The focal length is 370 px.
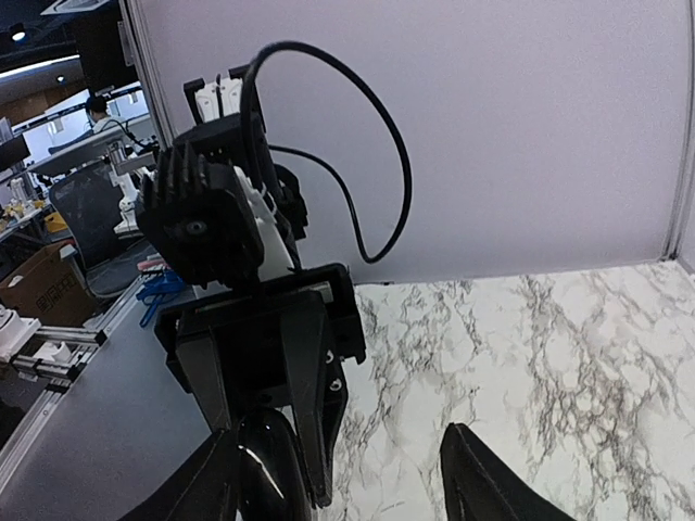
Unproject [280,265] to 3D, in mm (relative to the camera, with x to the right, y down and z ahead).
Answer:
(-27, 3, 177)

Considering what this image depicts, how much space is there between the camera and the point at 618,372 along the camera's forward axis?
40.1 cm

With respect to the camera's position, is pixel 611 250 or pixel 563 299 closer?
pixel 563 299

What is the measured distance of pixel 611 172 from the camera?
558 mm

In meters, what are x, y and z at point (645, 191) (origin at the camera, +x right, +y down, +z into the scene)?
(0.607, -0.132, 0.559)

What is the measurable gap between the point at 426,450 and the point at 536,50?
608 mm

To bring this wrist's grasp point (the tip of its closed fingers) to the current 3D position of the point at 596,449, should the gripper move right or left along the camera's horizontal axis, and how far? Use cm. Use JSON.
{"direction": "right", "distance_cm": 29.9}

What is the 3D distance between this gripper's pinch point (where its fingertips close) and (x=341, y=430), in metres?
0.383

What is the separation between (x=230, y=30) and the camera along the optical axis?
545 millimetres

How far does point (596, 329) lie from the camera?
475 mm

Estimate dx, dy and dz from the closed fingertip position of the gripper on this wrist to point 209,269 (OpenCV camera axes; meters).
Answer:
(-0.050, -0.047, 0.043)

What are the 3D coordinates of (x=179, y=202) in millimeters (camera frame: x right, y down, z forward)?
(-48, -17, 107)

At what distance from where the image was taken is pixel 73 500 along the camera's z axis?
0.365 m

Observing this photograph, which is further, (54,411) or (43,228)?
(43,228)

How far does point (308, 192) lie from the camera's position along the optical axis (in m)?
0.692

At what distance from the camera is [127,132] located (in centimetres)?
75.1

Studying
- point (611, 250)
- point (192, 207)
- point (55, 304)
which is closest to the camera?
point (192, 207)

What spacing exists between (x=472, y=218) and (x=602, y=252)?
30.2 cm

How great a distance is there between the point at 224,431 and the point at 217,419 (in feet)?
0.161

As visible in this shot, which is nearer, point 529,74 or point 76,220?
point 529,74

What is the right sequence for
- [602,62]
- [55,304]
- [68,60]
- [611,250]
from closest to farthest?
[602,62]
[611,250]
[55,304]
[68,60]

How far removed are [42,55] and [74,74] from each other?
547mm

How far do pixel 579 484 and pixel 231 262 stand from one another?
421 mm

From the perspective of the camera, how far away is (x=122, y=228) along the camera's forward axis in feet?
3.983

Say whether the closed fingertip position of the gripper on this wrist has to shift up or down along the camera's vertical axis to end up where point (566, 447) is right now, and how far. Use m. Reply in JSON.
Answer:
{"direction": "down", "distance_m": 0.168}

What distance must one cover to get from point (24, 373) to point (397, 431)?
83.2cm

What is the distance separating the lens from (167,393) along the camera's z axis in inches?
21.34
